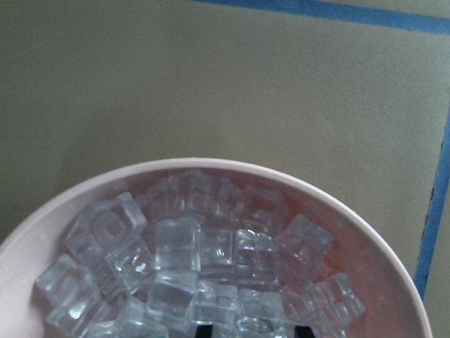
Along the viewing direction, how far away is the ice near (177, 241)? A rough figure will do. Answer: roughly 17 cm
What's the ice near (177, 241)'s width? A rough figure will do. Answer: roughly 2 cm
